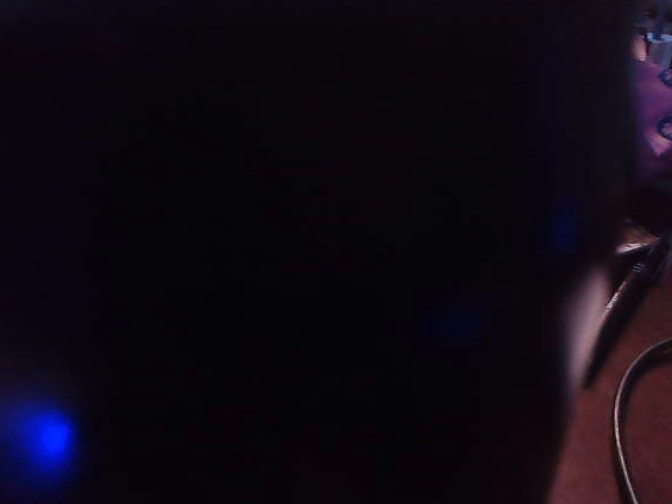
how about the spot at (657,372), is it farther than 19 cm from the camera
yes

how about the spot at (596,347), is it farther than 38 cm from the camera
no

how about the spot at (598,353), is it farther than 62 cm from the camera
no

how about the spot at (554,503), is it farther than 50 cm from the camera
no

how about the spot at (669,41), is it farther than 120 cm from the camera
no

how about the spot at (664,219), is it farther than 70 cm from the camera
no

